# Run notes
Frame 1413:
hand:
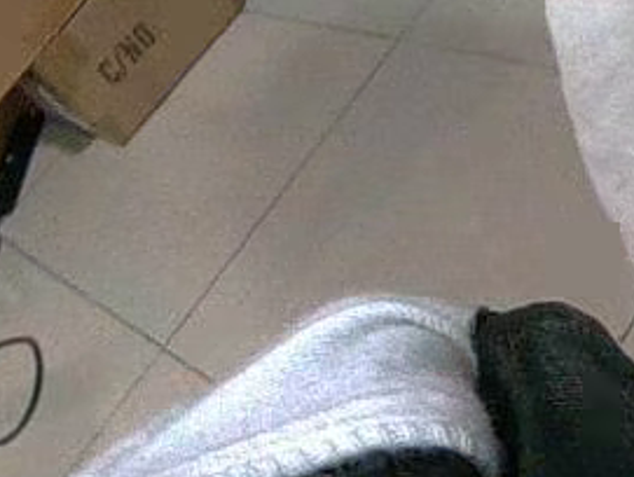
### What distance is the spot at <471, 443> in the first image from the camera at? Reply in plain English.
Looks like 0.066 m.

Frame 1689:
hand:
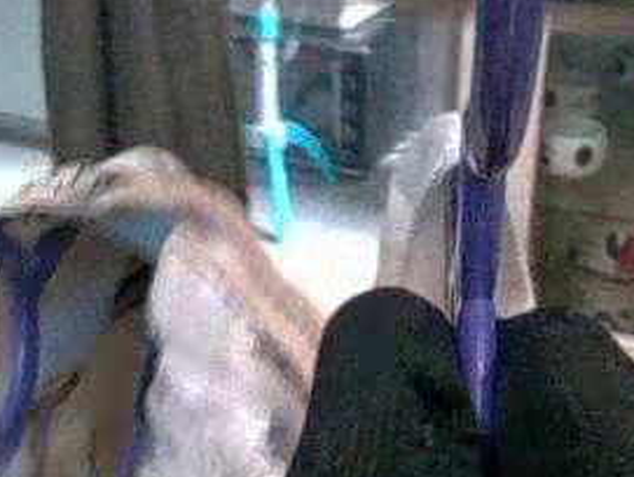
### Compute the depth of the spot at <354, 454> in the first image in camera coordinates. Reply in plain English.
0.065 m, roughly.

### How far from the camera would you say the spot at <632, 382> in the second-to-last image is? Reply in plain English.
Looks like 0.077 m.

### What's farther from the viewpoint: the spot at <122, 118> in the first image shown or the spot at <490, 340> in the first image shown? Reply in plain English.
That's the spot at <122, 118> in the first image shown.

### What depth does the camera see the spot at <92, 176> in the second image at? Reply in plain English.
Its depth is about 0.202 m.

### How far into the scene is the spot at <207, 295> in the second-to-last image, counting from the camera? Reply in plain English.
That's 1.181 m.

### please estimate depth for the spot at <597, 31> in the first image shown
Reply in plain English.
The camera is 0.277 m from the spot at <597, 31> in the first image shown.

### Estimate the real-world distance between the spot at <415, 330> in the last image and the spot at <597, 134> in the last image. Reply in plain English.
0.724 m or so.

